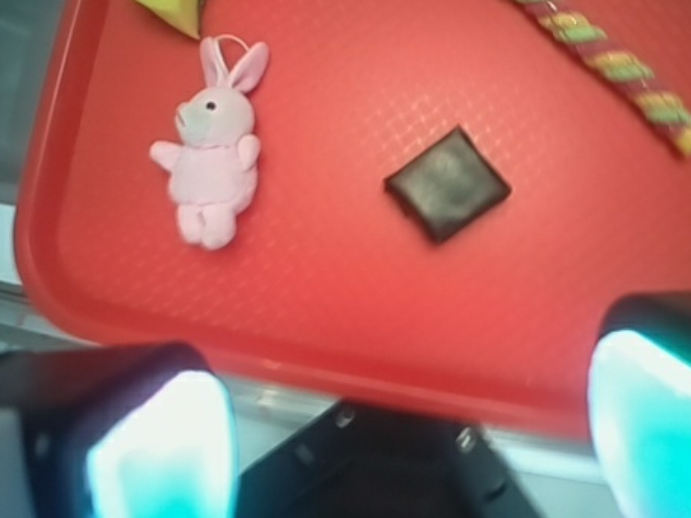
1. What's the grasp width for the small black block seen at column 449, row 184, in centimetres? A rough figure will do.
About 4 centimetres
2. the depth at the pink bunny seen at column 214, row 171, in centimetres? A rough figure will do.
About 24 centimetres
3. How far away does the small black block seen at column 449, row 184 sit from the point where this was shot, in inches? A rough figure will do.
About 9 inches
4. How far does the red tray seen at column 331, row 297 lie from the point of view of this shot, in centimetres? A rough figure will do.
About 26 centimetres
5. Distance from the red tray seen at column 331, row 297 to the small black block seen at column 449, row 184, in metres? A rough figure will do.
About 0.08 metres
